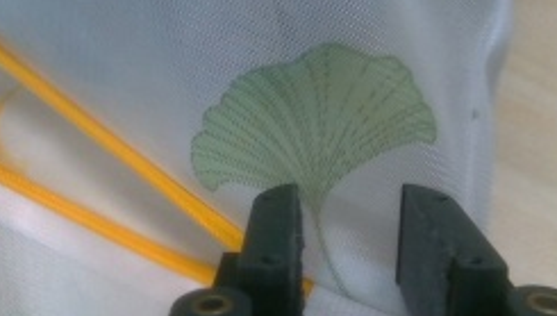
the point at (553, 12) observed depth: 7 inches
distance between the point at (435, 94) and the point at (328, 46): 1 inch
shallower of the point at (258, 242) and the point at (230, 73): the point at (258, 242)
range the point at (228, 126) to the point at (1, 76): 4 inches
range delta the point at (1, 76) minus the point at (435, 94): 2 inches
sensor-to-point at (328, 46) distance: 5 inches
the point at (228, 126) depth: 5 inches
